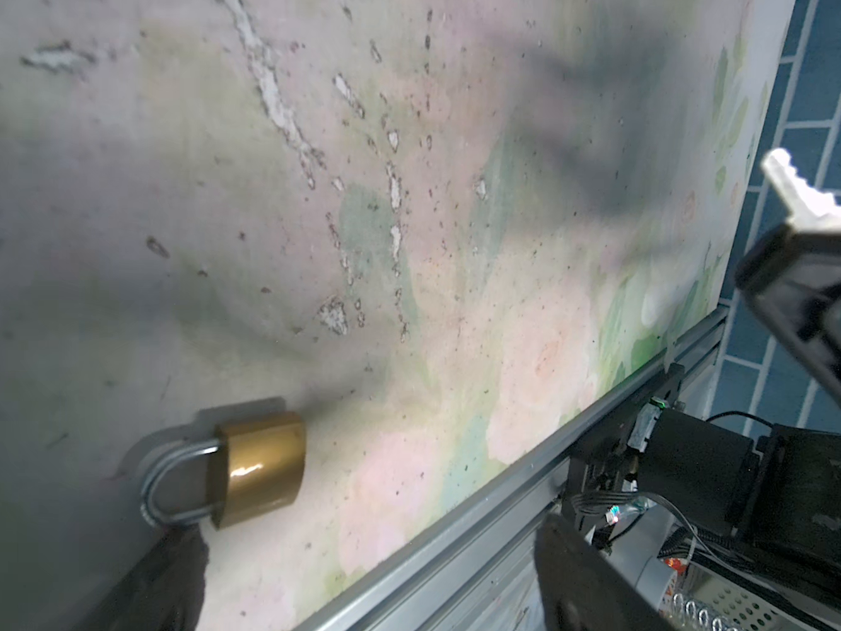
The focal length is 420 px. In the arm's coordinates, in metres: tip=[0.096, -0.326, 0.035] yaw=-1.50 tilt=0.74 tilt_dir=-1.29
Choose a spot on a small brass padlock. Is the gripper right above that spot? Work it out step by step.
Small brass padlock: at (260, 466)
Where the gripper would land: (310, 485)
Gap right in the image ≈ -0.012 m
Gap up in the image ≈ 0.012 m
Image right, in the arm's axes = (cos(yaw), sin(yaw)) = (cos(-1.50), sin(-1.50)) = (0.071, -0.997)
Image up, in the arm's axes = (-sin(yaw), cos(yaw)) = (0.997, 0.071)
Move = gap right · image right + gap up · image up = -0.012 · (0.071, -0.997) + 0.012 · (0.997, 0.071) = (0.011, 0.013) m
New position = tip + move = (0.096, -0.326) + (0.011, 0.013) = (0.107, -0.313) m
Length of the move = √(0.011² + 0.013²) = 0.017 m
Lined up (within 0.02 m)? 0.017 < 0.02, so yes
